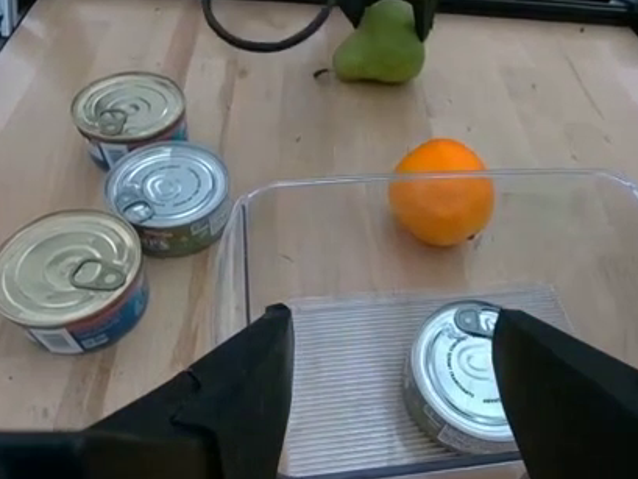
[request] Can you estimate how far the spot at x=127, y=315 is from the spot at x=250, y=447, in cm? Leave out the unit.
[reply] 25.8
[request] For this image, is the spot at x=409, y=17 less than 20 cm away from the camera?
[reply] no
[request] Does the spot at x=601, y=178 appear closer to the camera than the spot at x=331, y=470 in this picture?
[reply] no
